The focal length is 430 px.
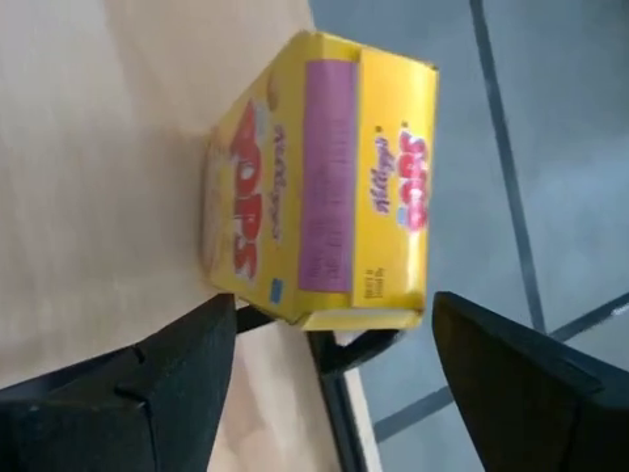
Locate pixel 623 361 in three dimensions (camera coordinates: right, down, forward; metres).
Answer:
(1.447, 0.588, 2.027)

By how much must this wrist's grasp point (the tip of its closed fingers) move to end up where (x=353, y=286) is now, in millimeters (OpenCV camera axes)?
(2, -7, -7)

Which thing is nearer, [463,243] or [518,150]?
[463,243]

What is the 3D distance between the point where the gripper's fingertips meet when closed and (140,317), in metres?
0.125

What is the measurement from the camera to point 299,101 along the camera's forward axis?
105 millimetres

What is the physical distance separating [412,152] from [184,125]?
13.6 cm

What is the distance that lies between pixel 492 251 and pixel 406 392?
2.092 ft

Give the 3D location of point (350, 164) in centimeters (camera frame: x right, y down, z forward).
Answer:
(0.9, -1.7, 10.2)

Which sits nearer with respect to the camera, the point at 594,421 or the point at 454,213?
the point at 594,421

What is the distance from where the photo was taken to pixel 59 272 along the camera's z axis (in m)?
0.182

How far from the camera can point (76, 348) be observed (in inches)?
7.26

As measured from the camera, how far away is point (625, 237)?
204.9 centimetres

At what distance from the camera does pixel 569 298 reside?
1.869 m

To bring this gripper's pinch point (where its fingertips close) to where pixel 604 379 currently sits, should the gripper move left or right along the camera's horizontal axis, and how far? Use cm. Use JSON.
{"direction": "right", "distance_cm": 3.6}

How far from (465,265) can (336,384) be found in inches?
52.59

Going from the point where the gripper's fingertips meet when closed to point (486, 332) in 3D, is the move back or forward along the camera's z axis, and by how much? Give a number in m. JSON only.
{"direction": "back", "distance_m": 0.028}

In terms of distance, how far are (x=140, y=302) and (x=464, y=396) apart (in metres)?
0.155

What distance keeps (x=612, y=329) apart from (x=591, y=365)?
7.806ft

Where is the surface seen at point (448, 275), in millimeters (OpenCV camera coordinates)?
(493, 147, 1580)

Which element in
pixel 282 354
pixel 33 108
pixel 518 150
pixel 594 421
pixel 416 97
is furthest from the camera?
pixel 518 150

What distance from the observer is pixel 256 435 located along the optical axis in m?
0.376

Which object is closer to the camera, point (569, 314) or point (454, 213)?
point (454, 213)

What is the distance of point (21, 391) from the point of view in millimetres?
177

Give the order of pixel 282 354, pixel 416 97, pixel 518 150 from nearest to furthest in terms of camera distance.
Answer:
pixel 416 97
pixel 282 354
pixel 518 150

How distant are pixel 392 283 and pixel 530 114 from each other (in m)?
1.958

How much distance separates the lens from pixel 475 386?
0.282ft

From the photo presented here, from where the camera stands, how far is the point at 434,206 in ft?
5.099
